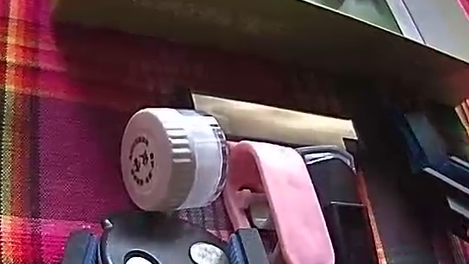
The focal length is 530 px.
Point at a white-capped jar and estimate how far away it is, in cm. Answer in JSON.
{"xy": [170, 159], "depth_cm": 12.8}
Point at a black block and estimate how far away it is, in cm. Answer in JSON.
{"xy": [345, 256], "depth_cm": 14.2}
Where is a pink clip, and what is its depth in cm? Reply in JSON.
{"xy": [286, 213], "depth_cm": 14.0}
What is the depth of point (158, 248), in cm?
12.3
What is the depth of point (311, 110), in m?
0.21
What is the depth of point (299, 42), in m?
0.20
